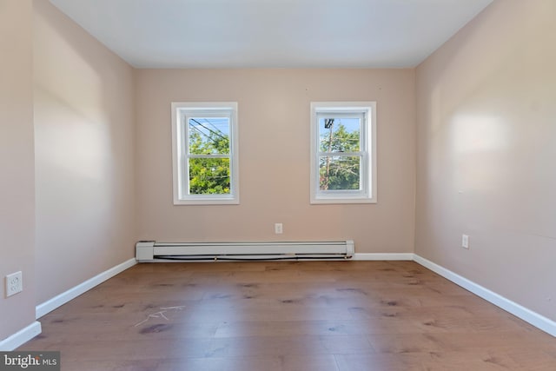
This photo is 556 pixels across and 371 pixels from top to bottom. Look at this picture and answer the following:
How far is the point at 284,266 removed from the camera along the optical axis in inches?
120

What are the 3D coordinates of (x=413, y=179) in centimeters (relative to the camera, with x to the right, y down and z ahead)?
(174, -8, 328)

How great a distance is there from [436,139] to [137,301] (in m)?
3.40

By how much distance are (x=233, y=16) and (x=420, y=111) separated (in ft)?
7.89

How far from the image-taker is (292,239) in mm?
3266

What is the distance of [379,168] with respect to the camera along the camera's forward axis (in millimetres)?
3279

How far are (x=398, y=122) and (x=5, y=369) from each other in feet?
13.1

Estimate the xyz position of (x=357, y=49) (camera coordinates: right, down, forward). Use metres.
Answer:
(0.87, -1.48, 2.77)

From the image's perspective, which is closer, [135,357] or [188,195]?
[135,357]

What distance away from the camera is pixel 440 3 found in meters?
2.07

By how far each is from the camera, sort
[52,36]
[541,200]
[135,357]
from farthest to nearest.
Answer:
[52,36] > [541,200] > [135,357]

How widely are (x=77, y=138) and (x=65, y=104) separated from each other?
30 cm

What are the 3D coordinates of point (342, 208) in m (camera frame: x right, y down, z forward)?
(0.83, 0.29, 3.28)

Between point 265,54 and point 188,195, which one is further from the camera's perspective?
point 188,195

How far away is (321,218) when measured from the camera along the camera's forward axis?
327cm

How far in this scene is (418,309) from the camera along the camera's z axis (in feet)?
6.53

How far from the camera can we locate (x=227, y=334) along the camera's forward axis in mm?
1682

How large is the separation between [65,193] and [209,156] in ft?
5.12

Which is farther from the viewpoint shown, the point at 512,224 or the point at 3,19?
the point at 512,224

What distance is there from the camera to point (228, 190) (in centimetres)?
338

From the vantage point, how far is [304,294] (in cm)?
228

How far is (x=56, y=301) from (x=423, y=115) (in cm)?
410

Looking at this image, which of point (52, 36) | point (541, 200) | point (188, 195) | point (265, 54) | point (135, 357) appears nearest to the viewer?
point (135, 357)
